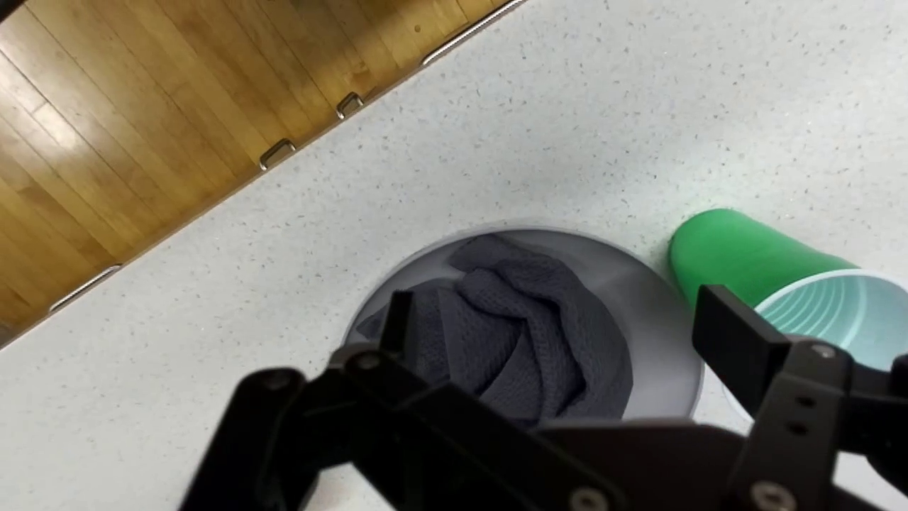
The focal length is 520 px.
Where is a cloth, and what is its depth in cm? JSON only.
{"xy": [518, 338], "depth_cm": 33.6}
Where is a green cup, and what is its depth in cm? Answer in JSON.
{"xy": [827, 300], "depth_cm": 27.8}
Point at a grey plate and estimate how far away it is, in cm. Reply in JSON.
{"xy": [648, 307], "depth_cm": 36.1}
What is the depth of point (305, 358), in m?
0.38
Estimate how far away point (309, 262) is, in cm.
34.9
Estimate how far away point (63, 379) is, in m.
0.39
